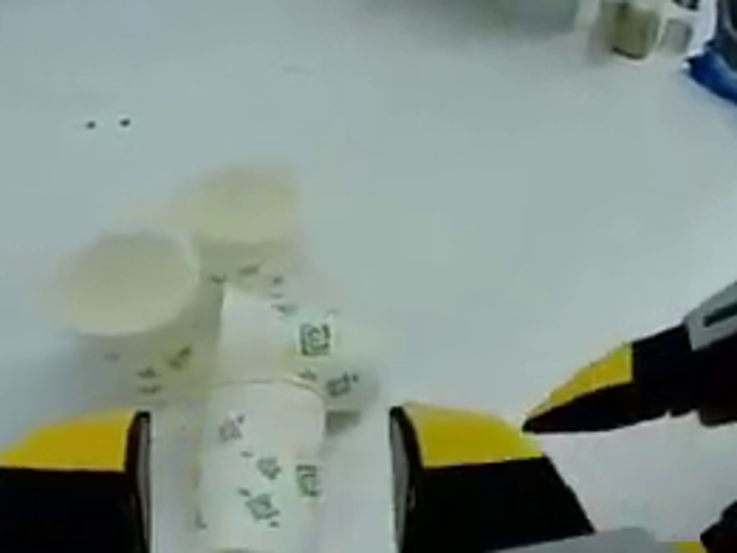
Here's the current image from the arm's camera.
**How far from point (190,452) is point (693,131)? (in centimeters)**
Approximately 57.8 cm

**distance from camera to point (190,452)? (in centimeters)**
Approximately 30.7 cm

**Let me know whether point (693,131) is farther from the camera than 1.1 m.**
No

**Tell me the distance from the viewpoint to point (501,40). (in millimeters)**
Approximately 693 mm

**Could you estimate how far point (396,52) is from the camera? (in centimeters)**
Approximately 64.6 cm

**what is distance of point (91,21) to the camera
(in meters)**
Approximately 0.674 m

